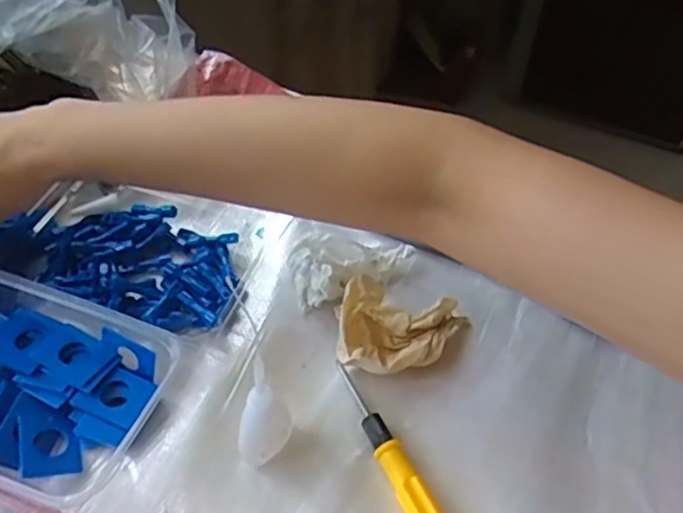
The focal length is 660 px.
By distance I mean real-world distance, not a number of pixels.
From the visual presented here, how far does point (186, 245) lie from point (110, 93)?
0.174 metres

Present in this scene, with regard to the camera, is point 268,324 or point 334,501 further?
point 268,324

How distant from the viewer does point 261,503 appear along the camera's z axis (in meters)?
0.390

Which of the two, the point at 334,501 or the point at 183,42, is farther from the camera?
the point at 183,42

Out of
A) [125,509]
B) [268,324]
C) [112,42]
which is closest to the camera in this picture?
[125,509]

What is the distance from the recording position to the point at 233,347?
1.490 feet

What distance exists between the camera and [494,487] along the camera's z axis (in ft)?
1.307

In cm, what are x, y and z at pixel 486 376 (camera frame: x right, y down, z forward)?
(10.1, 8.3, 44.9)

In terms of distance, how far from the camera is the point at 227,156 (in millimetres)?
369

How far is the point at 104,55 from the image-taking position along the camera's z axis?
1.890 ft

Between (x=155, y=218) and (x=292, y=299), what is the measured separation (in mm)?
125

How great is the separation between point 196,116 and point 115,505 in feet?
0.736

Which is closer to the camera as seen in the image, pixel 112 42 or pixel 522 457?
pixel 522 457

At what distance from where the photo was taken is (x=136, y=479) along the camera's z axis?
0.396 metres

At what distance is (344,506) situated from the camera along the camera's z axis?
1.268 feet

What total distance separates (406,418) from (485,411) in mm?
55

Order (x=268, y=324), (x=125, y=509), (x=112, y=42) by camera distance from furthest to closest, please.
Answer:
(x=112, y=42), (x=268, y=324), (x=125, y=509)

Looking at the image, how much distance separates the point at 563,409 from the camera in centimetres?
43.1

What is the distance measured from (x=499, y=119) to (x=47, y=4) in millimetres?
1767

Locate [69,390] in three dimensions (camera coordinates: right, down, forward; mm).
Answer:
(-164, 81, 414)

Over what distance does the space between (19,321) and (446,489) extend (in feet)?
0.956

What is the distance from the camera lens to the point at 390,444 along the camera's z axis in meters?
0.396

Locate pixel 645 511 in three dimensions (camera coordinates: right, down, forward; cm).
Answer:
(18.3, 15.3, 38.7)
